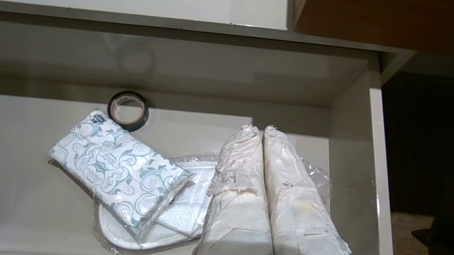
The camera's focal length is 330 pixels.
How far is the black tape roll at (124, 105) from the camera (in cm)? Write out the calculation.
Physical size ≈ 7.0 cm
Edges: (113, 96), (145, 122)
Size in pixels = √((145 - 113)² + (122 - 96)²) = 41 px
Depth = focal length · physical size / size in pixels = 330 · 7.0 / 41 = 56.3 cm
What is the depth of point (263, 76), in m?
0.482
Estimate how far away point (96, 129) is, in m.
0.488
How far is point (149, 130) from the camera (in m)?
0.540
